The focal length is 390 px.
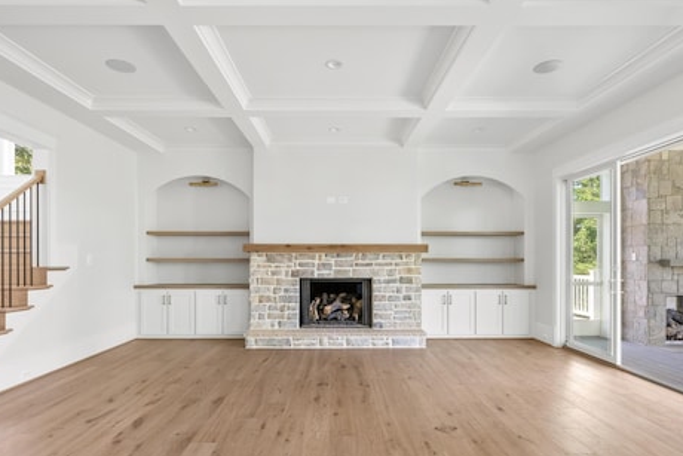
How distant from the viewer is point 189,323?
5600 mm

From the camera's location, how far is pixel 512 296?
574cm

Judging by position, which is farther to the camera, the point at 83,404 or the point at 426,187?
the point at 426,187

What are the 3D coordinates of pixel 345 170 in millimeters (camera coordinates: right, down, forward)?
(47, -814, 5722)

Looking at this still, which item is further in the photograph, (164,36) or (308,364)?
(308,364)

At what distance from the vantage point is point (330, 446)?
2.32 meters

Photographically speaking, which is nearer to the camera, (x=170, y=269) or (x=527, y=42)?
(x=527, y=42)

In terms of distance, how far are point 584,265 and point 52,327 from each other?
6.31m

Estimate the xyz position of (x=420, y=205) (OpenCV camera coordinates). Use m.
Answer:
(1.28, -0.33, 6.36)

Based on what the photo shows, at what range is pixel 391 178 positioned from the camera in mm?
5741

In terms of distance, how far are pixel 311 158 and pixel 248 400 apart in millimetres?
3575

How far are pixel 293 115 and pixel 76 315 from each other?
11.1 feet

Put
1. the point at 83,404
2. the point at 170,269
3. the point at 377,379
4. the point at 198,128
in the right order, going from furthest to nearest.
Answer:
the point at 170,269 > the point at 198,128 > the point at 377,379 > the point at 83,404

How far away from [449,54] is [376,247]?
2.81m

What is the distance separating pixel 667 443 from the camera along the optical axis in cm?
240

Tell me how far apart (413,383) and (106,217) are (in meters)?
4.39

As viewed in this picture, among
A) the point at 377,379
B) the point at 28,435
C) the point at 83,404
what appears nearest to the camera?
the point at 28,435

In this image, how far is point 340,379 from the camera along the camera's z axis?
373 cm

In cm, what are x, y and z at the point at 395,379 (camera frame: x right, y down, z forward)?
(53, 151, 374)

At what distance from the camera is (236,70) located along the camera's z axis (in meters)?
3.59

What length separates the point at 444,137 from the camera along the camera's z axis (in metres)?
5.52

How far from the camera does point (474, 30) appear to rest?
2.81m

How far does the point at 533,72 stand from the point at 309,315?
13.1 feet
